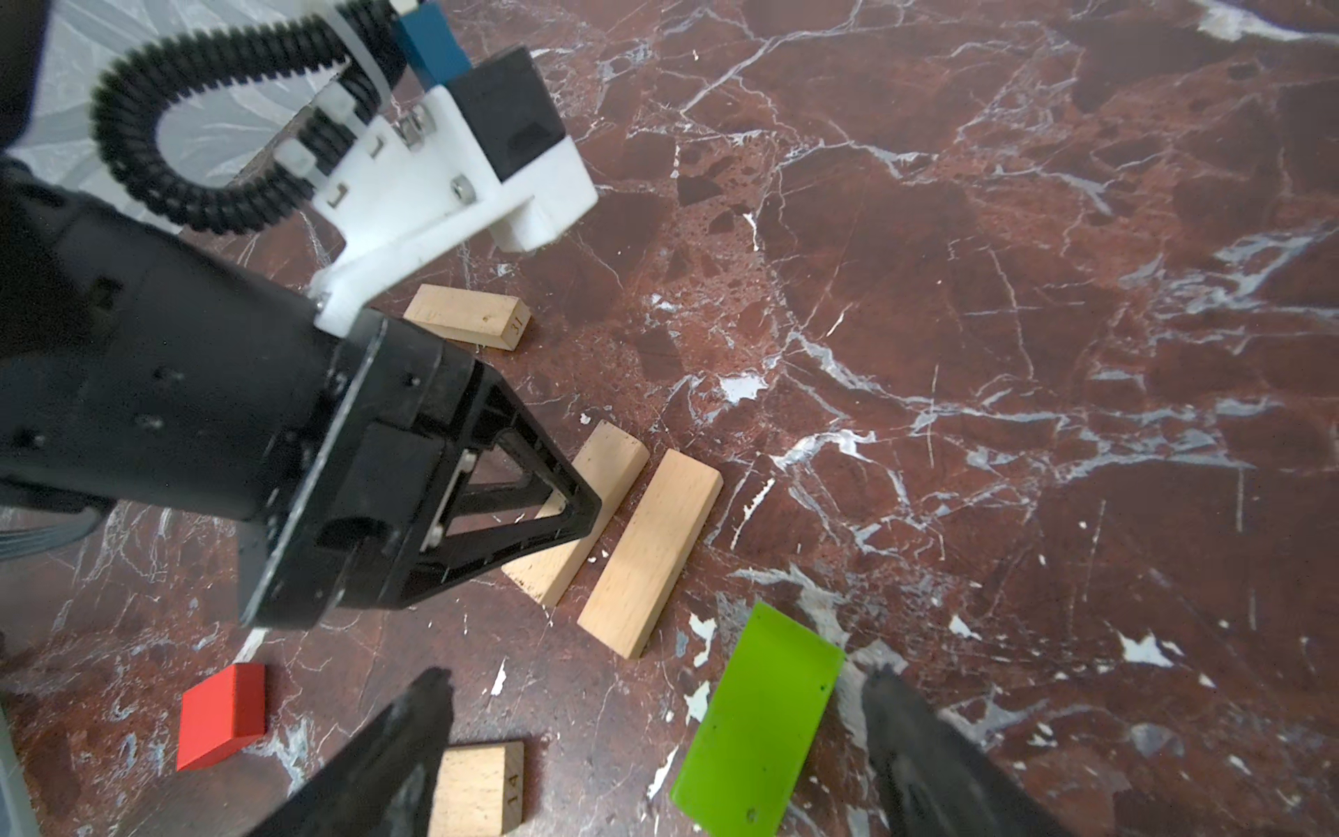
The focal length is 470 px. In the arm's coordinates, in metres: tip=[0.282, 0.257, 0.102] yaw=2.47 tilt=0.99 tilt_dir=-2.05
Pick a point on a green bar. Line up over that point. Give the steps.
Green bar: at (764, 713)
Going straight down, the gripper lands at: (717, 691)
Error right in the picture ≈ 0.017 m
Error up in the picture ≈ -0.006 m
Picture right, in the arm's axes = (cos(yaw), sin(yaw)) = (cos(2.47), sin(2.47)) = (-0.783, 0.622)
Picture up, in the arm's axes = (-sin(yaw), cos(yaw)) = (-0.622, -0.783)
Move = error right × picture right + error up × picture up = 0.017 × (-0.783, 0.622) + (-0.006) × (-0.622, -0.783) = (-0.010, 0.015) m
New position = tip + move = (0.282, 0.257) + (-0.010, 0.015) = (0.272, 0.272) m
Length of the move = √((-0.010)² + 0.015²) = 0.018 m
Lined up already (within 0.02 m)? 0.018 < 0.02, so yes
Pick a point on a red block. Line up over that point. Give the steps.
Red block: at (225, 704)
Going straight down, the gripper lands at: (717, 691)
Error right in the picture ≈ -0.216 m
Error up in the picture ≈ -0.004 m
Picture right, in the arm's axes = (cos(yaw), sin(yaw)) = (cos(2.47), sin(2.47)) = (-0.783, 0.622)
Picture up, in the arm's axes = (-sin(yaw), cos(yaw)) = (-0.622, -0.783)
Move = error right × picture right + error up × picture up = -0.216 × (-0.783, 0.622) + (-0.004) × (-0.622, -0.783) = (0.172, -0.131) m
New position = tip + move = (0.282, 0.257) + (0.172, -0.131) = (0.454, 0.126) m
Length of the move = √(0.172² + (-0.131)²) = 0.216 m
Lined up already (within 0.02 m)? 0.216 ≥ 0.02, so no
